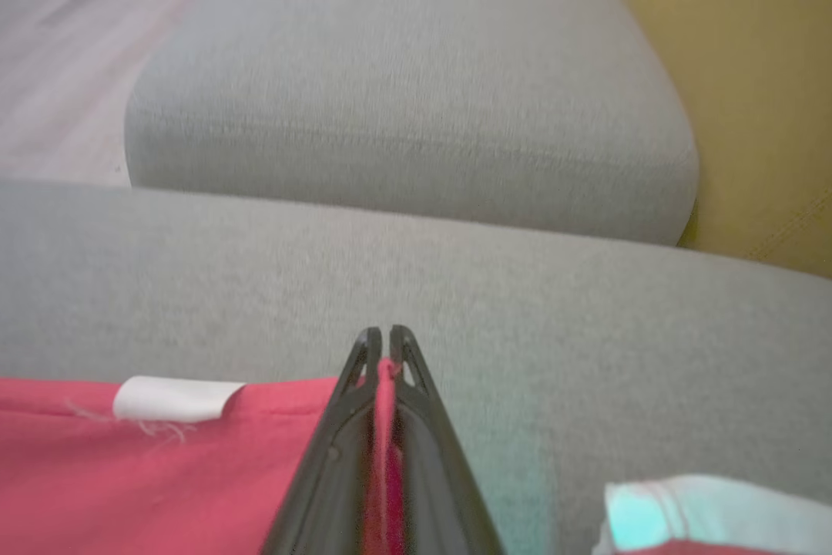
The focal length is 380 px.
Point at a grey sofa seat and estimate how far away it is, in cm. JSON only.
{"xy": [474, 110], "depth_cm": 31.6}
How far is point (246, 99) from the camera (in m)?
0.323
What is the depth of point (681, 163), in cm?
32.6
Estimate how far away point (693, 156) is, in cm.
33.1
